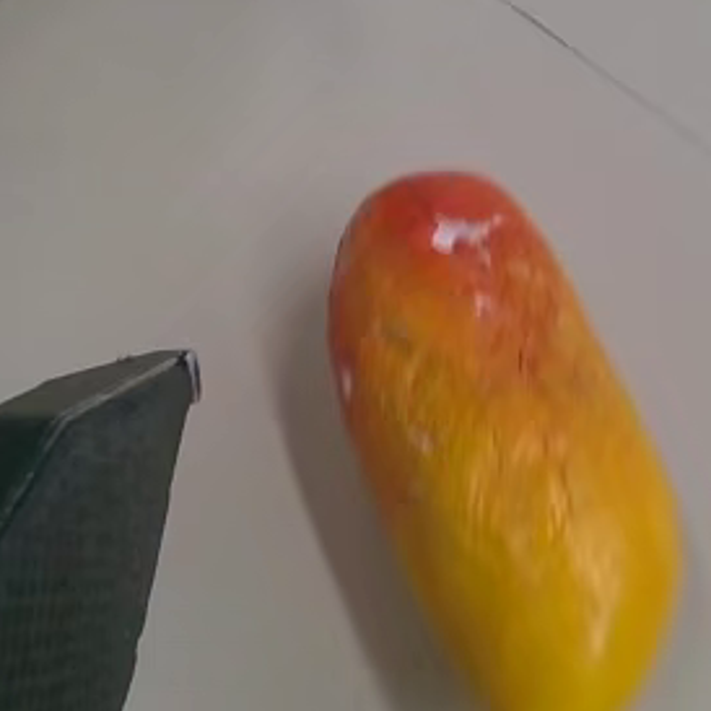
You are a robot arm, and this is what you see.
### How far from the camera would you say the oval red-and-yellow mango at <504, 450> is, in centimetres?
From the viewpoint of this photo, the oval red-and-yellow mango at <504, 450> is 18.2 cm away.

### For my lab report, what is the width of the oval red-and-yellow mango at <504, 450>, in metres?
A grasp on the oval red-and-yellow mango at <504, 450> requires a jaw opening of about 0.054 m.

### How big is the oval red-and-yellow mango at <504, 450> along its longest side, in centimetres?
Lengthwise, the oval red-and-yellow mango at <504, 450> comes in at around 11.1 cm.

